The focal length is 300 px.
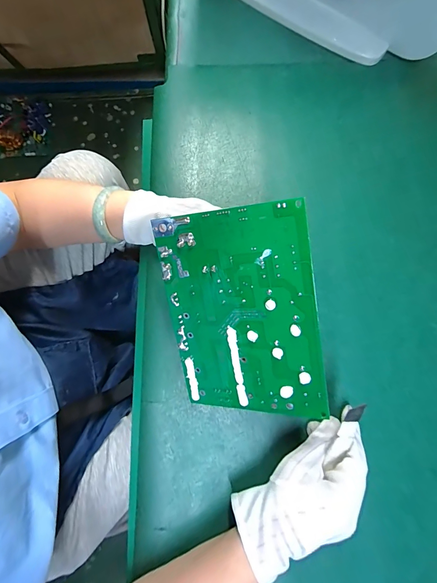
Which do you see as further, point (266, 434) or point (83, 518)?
point (83, 518)

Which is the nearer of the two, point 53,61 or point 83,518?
point 83,518

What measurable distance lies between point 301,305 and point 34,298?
0.379 metres

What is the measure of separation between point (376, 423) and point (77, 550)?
1.341 feet

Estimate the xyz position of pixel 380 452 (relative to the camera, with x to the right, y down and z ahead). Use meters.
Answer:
(0.172, 0.167, 0.367)

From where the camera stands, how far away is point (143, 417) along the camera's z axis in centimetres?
35.2

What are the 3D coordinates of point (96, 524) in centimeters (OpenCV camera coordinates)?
(-16.0, 29.3, 43.0)

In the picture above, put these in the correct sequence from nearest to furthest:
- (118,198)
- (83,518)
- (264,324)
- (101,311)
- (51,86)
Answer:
(264,324)
(118,198)
(83,518)
(101,311)
(51,86)

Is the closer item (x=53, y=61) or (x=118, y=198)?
(x=118, y=198)

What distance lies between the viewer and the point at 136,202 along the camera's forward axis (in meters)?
0.319

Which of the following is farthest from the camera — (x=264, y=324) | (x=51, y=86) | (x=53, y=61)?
(x=51, y=86)

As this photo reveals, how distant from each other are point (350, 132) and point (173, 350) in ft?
1.178

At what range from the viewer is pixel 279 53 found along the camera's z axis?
0.392 meters

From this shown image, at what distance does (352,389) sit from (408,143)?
0.318m

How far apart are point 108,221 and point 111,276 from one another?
0.634ft

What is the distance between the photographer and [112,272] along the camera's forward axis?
50.7cm

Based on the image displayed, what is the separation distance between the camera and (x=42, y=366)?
0.358 meters

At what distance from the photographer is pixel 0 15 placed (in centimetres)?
54.0

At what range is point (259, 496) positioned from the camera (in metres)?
0.319

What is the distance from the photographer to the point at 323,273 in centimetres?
37.6

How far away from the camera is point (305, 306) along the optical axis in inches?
10.23

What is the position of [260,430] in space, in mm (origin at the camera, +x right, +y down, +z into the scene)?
(44, 147, 361)

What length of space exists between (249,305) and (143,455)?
0.683 ft
